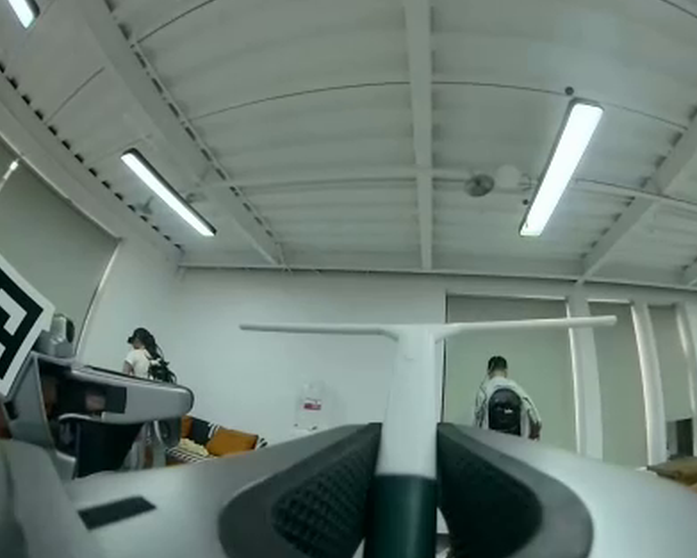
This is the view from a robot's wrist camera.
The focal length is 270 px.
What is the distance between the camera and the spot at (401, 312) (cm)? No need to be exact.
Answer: 289 cm
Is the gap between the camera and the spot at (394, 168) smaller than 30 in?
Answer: no
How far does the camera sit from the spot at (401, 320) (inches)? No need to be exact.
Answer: 112 in
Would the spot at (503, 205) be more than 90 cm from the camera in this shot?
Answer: yes
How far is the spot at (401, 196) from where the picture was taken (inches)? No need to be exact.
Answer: 87 in
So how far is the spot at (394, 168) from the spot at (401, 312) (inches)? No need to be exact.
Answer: 62 in
